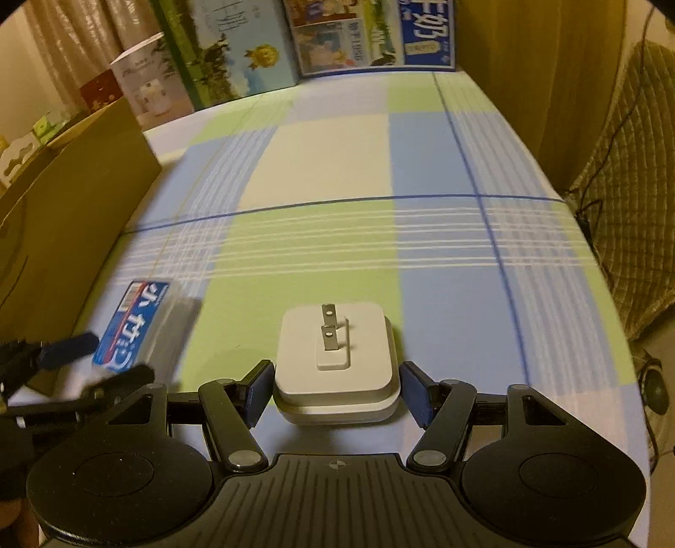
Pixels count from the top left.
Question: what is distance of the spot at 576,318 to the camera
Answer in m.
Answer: Estimated at 0.17 metres.

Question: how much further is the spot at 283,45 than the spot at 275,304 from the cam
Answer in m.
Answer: Around 0.18 metres, I think.

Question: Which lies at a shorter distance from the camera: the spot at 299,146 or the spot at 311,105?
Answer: Should be the spot at 299,146.

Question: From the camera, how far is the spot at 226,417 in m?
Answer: About 0.07 metres.

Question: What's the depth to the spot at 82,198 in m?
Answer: It's roughly 0.24 metres from the lens.

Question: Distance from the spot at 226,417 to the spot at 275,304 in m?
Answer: About 0.15 metres.

